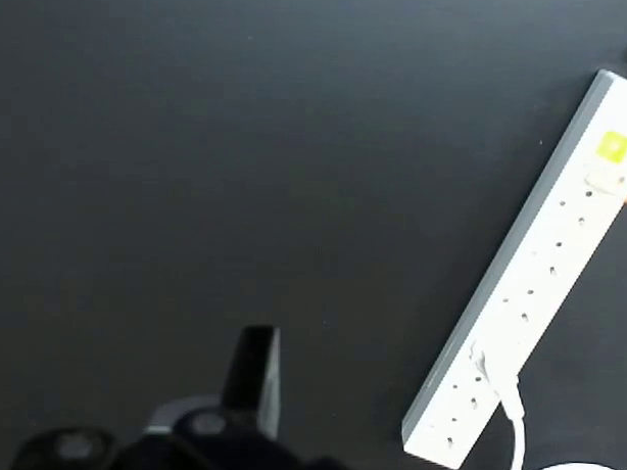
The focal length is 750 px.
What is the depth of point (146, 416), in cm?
64.7
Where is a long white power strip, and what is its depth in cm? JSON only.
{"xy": [626, 115], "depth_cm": 49.5}
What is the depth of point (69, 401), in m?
0.64
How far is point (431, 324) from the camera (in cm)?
60.0
